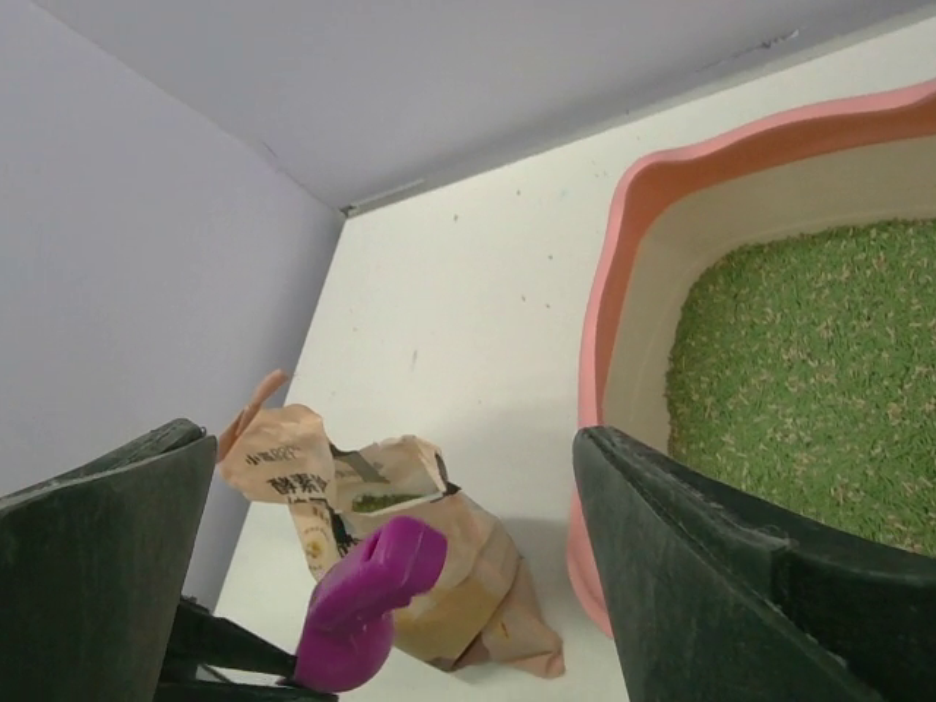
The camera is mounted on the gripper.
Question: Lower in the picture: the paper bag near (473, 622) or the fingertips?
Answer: the paper bag near (473, 622)

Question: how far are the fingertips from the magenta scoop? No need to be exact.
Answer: approx. 8 cm

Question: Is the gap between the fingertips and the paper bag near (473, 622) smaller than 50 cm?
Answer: yes

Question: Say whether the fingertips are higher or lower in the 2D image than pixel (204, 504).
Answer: higher

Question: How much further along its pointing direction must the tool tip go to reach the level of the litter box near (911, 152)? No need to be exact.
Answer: approx. 27 cm

